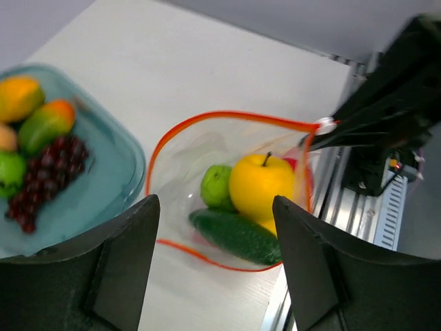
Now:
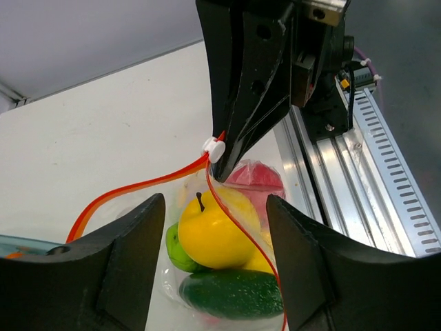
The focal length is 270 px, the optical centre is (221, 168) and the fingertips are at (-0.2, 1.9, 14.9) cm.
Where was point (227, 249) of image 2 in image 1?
[260, 203]
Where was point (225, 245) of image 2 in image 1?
[261, 201]
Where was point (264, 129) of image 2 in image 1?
[351, 142]
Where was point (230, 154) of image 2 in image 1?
[325, 139]
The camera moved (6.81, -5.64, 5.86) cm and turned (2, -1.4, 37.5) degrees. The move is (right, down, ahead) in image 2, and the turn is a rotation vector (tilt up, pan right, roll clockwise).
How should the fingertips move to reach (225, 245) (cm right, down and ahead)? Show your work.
Match in image 1: (261, 201)
Lens distortion: small
Without the rotation = (261, 201) rotated by (-2, 1.4, -37.5) degrees = (282, 177)
Parallax in y = 177 - 245 = -68 px
Pixels from centre = 177 - 168 = 9 px
Depth = (focal length * move down - pixels from centre * move ahead) / parallax = (270 * (-5.64) - 9 * 5.86) / (-68) = (-1522.8 - 52.74) / (-68) = -1575.54 / (-68) = 23.2 cm
Right of the camera = (x - centre x) * depth / focal length = (225 - 221) * 23.2 / 270 = 0.3 cm
Down from the camera = (y - centre y) * depth / focal length = (245 - 168) * 23.2 / 270 = 6.6 cm
Offset = (right, down, depth) - fingertips = (0.3, 6.6, 23.2) - (-0.2, 1.9, 14.9) = (0.5, 4.7, 8.3) cm
Between the fingers? no
